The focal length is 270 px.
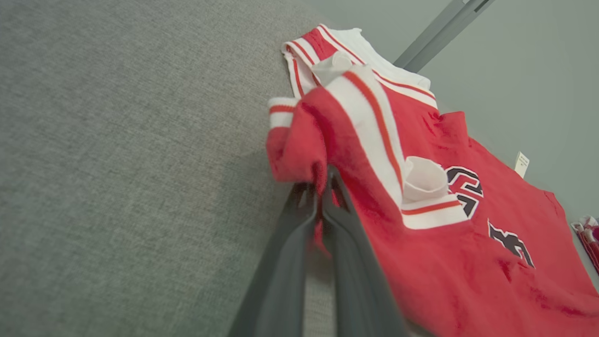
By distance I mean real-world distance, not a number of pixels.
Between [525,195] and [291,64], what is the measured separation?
11.91 inches

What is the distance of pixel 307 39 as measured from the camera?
21.4 cm

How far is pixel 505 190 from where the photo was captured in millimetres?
269

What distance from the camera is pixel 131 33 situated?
0.14m

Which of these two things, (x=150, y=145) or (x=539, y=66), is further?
(x=539, y=66)

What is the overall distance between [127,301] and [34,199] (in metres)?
0.04

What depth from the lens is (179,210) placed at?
108 mm

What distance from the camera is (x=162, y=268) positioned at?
0.317 feet

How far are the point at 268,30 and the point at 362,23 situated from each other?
46.3 cm

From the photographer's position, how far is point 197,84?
0.14 m

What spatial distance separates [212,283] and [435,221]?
0.411ft

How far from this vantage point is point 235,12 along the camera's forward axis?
0.644ft

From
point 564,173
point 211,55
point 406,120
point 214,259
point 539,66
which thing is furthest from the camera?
point 564,173

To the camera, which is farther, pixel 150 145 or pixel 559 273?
pixel 559 273

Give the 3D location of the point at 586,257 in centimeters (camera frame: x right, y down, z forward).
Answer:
(40.4, 12.7, 34.4)

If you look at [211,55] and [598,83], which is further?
[598,83]

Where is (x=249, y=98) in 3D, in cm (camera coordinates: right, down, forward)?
(-2.9, -4.1, 15.6)

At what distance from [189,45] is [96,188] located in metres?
0.10

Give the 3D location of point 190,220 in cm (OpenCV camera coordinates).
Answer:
(-4.3, 2.1, 10.8)

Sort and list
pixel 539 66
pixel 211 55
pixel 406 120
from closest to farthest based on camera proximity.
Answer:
pixel 211 55 < pixel 406 120 < pixel 539 66

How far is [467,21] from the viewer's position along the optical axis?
54.5cm

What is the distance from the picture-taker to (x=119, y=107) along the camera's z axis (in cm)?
11.5

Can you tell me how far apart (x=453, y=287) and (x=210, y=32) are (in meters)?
0.21
